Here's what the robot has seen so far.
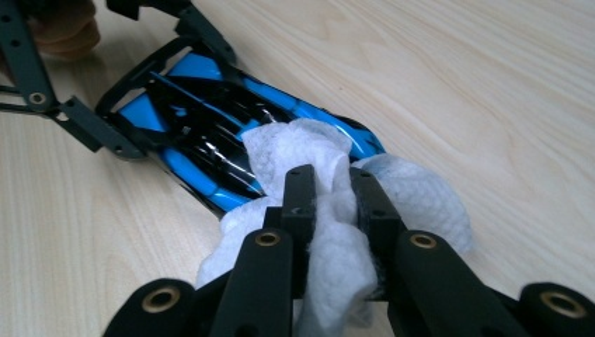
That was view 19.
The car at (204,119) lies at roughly 14.5cm from the camera.
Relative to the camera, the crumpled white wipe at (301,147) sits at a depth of 9.9cm.
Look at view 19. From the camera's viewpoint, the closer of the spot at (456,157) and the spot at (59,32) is the spot at (456,157).
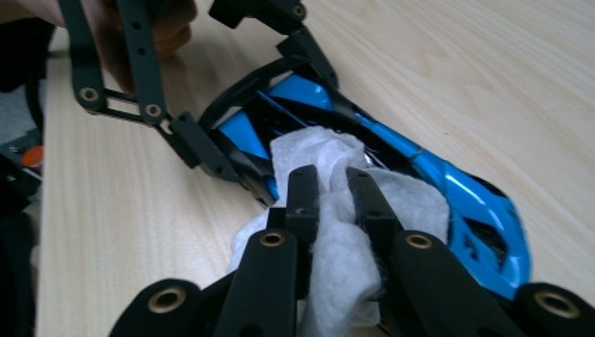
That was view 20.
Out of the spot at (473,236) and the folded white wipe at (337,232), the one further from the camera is the spot at (473,236).
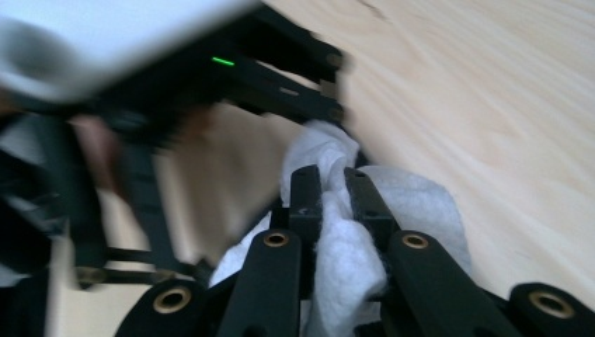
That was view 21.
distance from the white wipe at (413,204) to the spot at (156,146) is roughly 8.4cm
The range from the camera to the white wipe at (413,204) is 9.2cm.
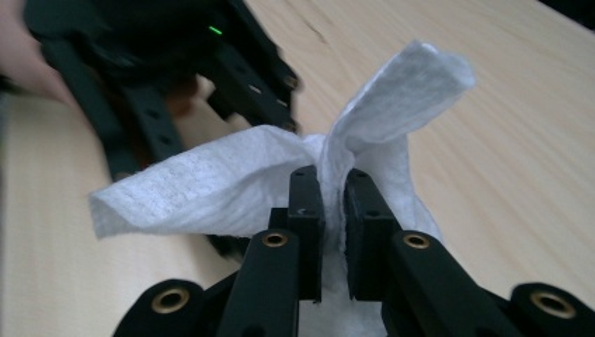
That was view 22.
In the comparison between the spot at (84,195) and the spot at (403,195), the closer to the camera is the spot at (403,195).
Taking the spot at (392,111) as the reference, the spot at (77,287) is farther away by 5.8cm.
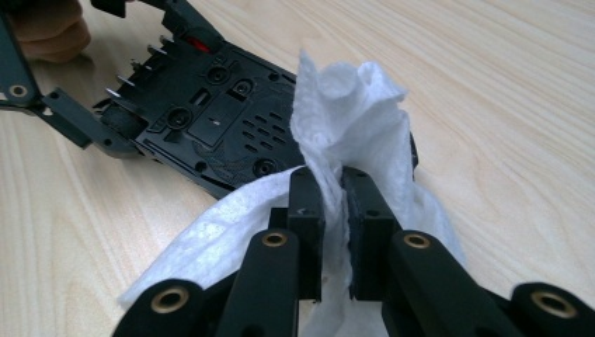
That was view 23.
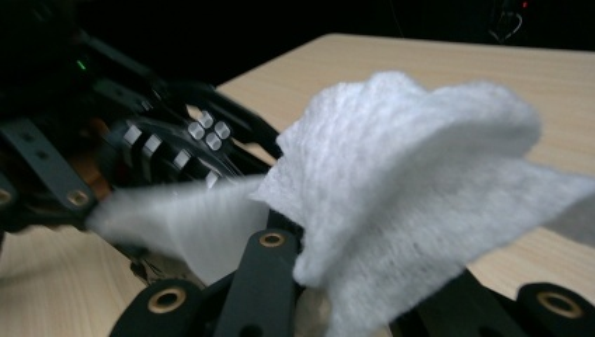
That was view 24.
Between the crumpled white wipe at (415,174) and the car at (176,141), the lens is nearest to the crumpled white wipe.
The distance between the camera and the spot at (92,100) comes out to 14.0cm.
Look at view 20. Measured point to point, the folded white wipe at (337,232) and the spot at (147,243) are 11.5cm apart.
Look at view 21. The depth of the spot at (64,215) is 8.9cm.
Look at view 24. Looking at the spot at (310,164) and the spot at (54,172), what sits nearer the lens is the spot at (310,164).
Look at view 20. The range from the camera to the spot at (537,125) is 15.9cm.
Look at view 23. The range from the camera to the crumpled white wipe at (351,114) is 9.7cm.
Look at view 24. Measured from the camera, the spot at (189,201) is 10.9cm away.
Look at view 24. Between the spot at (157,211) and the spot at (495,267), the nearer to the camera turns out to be the spot at (157,211).
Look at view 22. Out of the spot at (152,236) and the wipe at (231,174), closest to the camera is the wipe at (231,174).
